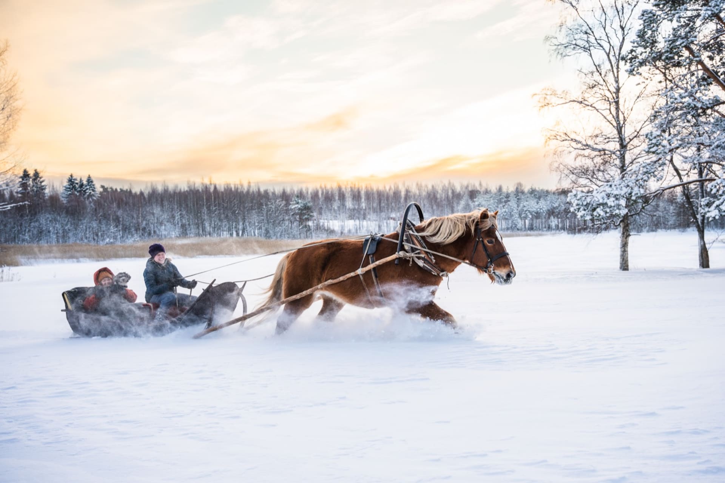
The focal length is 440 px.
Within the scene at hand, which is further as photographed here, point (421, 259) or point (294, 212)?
point (294, 212)

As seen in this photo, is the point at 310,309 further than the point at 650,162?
No

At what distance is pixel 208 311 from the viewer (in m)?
6.05

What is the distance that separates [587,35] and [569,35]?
625 millimetres

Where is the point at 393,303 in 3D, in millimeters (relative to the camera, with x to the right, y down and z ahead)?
(371, 744, 5289)

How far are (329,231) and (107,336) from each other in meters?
72.7

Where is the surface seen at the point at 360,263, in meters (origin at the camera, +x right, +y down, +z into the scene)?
(-0.03, 0.27, 5.43)

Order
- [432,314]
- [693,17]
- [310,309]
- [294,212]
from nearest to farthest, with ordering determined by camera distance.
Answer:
1. [432,314]
2. [310,309]
3. [693,17]
4. [294,212]

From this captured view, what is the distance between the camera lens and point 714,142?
421 inches

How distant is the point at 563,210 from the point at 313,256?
46.4 feet

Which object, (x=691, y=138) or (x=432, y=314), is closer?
(x=432, y=314)

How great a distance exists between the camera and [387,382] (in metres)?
3.66

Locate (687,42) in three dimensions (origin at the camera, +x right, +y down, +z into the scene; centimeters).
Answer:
(804, -493, 1086)

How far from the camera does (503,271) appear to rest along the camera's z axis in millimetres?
5008

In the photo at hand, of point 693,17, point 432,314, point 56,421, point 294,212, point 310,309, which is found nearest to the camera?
point 56,421

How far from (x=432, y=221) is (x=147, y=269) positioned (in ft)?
13.2

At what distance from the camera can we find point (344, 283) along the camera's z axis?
17.7ft

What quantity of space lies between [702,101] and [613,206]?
3219 mm

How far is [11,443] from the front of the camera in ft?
8.98

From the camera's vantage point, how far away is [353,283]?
5.37m

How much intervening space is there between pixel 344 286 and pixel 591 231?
518 inches

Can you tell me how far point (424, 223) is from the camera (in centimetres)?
554

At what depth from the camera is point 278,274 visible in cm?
601
